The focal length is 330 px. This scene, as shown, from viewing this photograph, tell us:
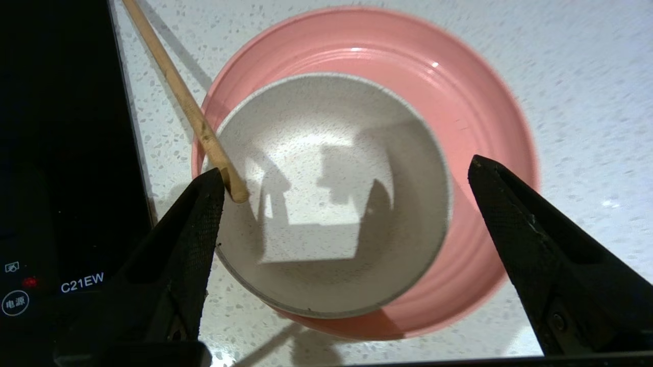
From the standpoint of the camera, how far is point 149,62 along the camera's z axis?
0.222 metres

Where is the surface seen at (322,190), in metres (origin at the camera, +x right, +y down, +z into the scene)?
(0.000, 0.001, 0.201)

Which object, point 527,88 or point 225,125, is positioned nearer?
point 225,125

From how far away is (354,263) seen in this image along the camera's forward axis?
7.35 inches

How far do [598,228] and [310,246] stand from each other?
17.3 cm

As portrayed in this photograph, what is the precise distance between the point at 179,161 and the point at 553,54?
0.261 meters

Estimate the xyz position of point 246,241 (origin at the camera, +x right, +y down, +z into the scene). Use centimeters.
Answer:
(-4.2, 2.9, 18.1)

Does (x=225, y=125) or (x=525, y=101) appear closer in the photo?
(x=225, y=125)

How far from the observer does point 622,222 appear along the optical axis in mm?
197

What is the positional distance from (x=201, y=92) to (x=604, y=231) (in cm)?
26.5

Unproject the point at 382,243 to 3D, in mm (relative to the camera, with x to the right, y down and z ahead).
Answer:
(34, 32, 191)

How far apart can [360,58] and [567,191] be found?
15.4 centimetres

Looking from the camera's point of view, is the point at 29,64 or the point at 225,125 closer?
the point at 225,125

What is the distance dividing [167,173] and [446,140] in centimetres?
17.6

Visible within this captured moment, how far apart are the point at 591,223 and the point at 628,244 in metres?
0.023

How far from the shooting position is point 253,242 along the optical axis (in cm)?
18.7

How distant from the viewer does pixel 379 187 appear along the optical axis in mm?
202

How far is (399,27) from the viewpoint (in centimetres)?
21.4

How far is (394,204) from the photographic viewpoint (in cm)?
19.9

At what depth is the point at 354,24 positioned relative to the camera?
0.697 ft

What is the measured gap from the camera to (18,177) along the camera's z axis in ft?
0.631
